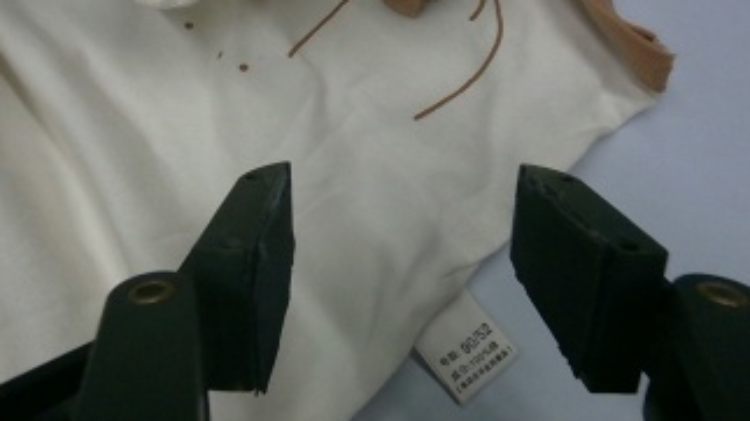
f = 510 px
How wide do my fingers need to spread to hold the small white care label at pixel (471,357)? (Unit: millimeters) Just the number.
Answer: 21
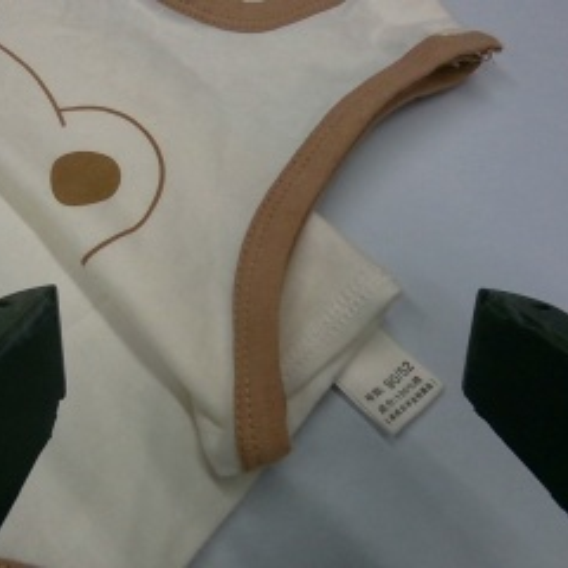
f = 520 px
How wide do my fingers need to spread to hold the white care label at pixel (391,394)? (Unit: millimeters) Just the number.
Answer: 21
